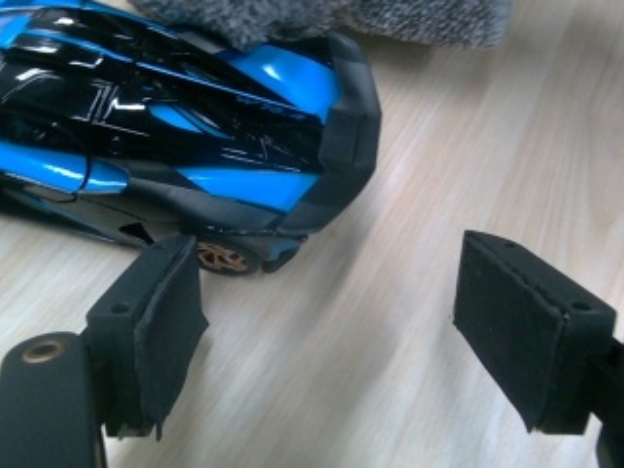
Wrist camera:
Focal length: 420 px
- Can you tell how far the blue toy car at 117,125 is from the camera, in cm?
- Looks like 8.4 cm.
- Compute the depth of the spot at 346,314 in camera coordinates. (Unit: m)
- It's about 0.121 m away.
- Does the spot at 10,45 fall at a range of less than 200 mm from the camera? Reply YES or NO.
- YES
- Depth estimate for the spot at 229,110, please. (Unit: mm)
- The spot at 229,110 sits about 91 mm away.
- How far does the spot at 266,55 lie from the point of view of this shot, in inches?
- 3.9 in, roughly.
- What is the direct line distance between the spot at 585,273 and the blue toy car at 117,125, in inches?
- Roughly 5.9 in.
